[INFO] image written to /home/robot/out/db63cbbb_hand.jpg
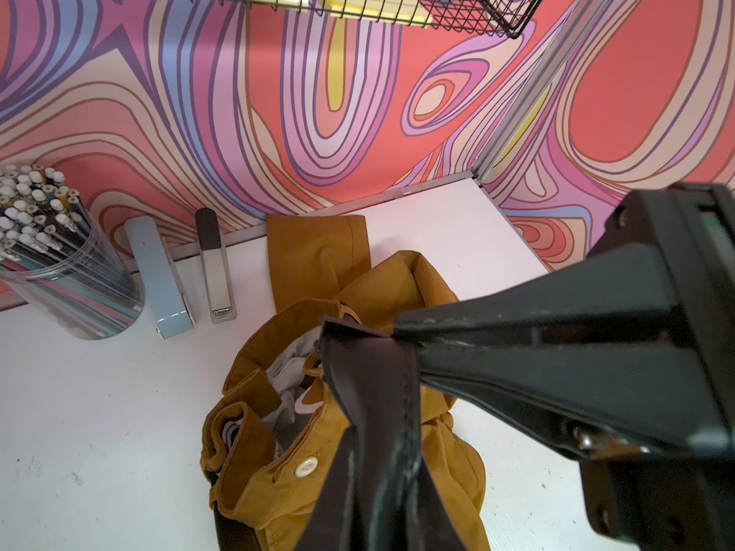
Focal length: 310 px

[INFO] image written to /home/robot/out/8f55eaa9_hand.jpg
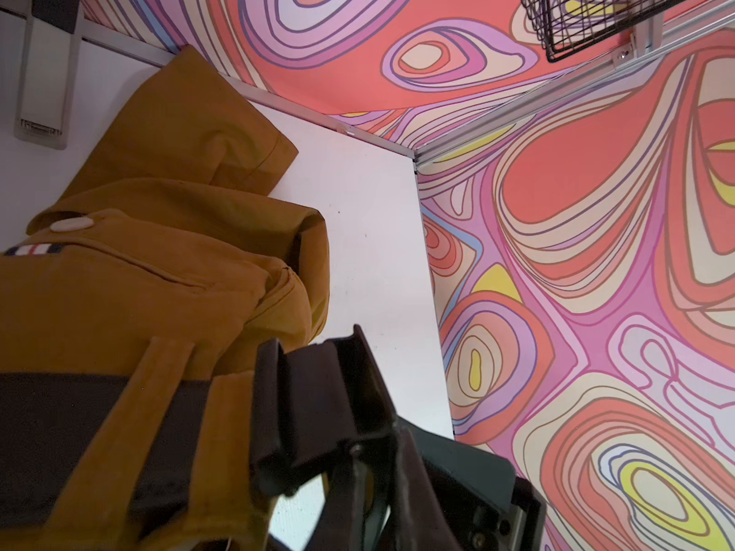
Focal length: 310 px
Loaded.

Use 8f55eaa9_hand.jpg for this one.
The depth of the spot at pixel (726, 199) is 45.1 centimetres.
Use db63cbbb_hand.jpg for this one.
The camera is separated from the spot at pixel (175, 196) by 43.0 centimetres.
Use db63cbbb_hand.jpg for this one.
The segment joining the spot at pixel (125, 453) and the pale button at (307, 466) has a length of 26.3 centimetres.
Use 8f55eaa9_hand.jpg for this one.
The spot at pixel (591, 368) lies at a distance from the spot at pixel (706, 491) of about 21.6 centimetres.
